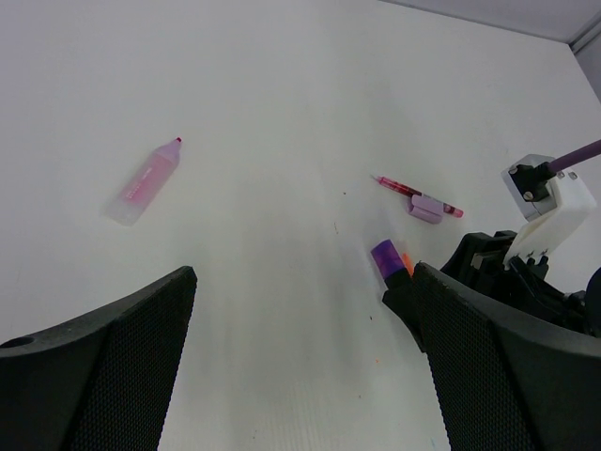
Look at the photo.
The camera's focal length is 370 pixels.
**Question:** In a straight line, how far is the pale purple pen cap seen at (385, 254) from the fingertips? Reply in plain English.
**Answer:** Straight-line range from the fingertips to the pale purple pen cap seen at (385, 254): 233 millimetres.

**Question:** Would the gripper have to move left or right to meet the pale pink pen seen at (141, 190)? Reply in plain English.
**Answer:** Relative to the gripper, the pale pink pen seen at (141, 190) is on the left.

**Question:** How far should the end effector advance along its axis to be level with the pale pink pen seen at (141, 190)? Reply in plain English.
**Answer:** The gripper's remaining advance to be level with the pale pink pen seen at (141, 190) is 156 millimetres.

